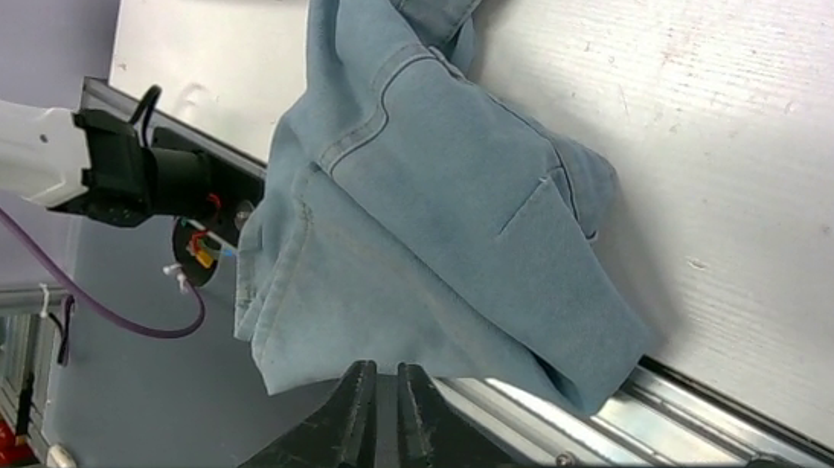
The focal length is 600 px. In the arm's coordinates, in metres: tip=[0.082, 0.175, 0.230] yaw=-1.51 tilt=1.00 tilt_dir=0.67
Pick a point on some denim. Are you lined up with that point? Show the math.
Denim: at (426, 223)
Spot straight below the gripper: (668, 289)
Error right in the picture ≈ -0.115 m
Error up in the picture ≈ 0.035 m
Picture right, in the arm's axes = (cos(yaw), sin(yaw)) = (cos(-1.51), sin(-1.51)) = (0.061, -0.998)
Picture up, in the arm's axes = (-sin(yaw), cos(yaw)) = (0.998, 0.061)
Move = error right * picture right + error up * picture up = -0.115 * (0.061, -0.998) + 0.035 * (0.998, 0.061) = (0.028, 0.117) m
New position = tip + move = (0.082, 0.175) + (0.028, 0.117) = (0.110, 0.292) m
Distance to move = sqrt(0.028^2 + 0.117^2) = 0.120 m
Lined up (within 0.02 m)? 0.120 >= 0.02, so no
